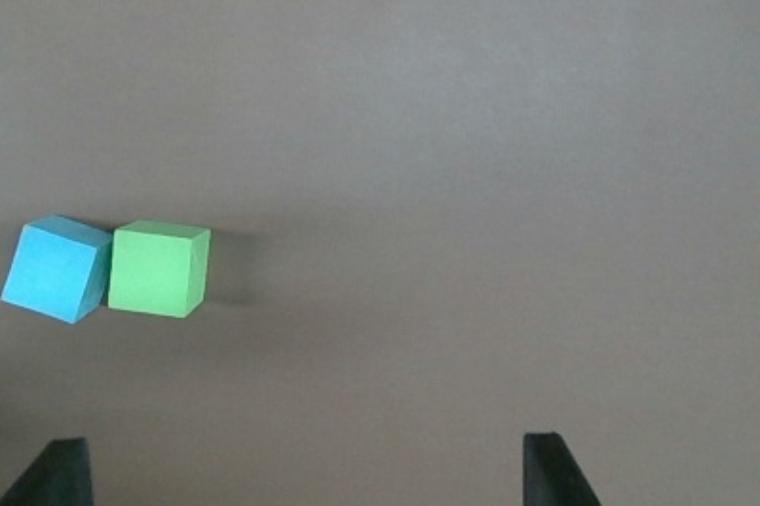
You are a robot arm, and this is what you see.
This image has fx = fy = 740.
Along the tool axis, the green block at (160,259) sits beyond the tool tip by 38.2 cm.
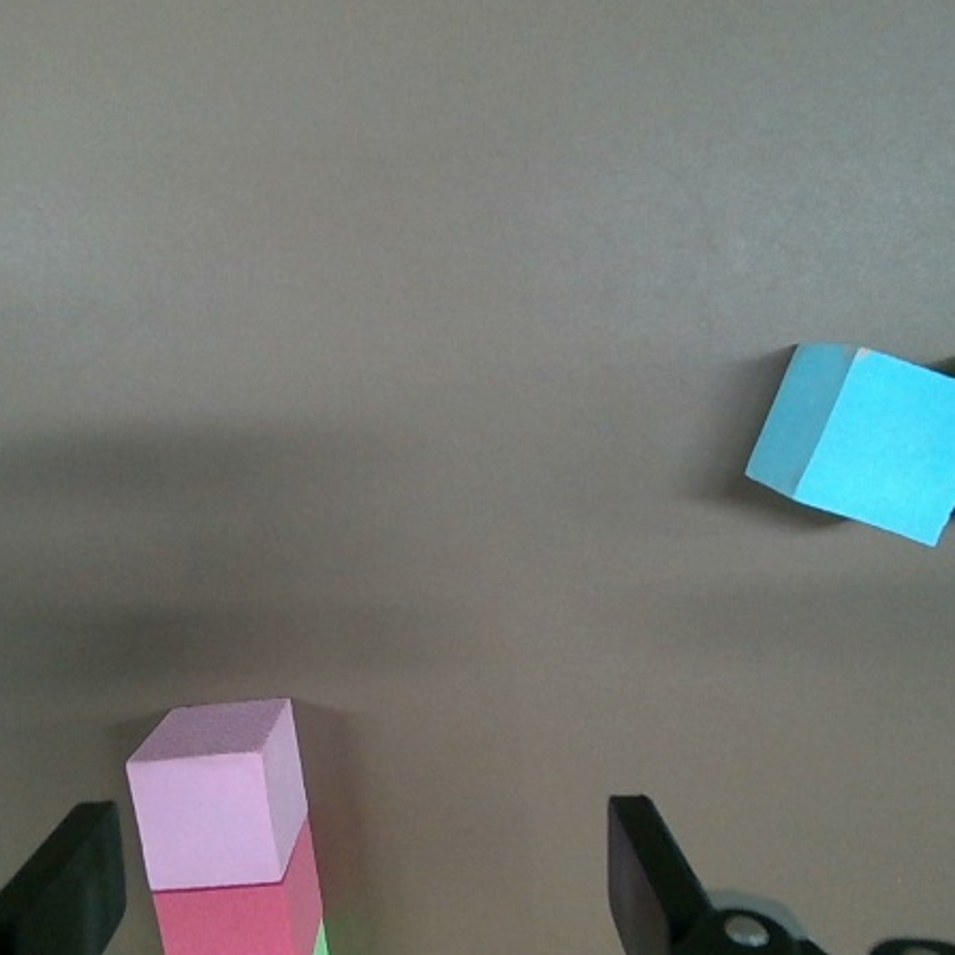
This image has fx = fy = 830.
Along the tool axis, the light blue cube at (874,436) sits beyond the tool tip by 14.9 cm.
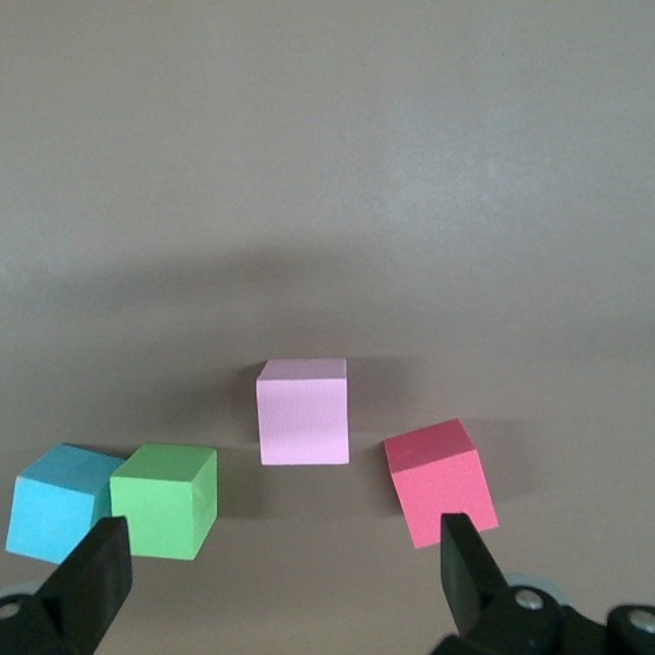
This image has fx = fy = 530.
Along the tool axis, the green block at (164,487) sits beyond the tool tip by 19.5 cm.
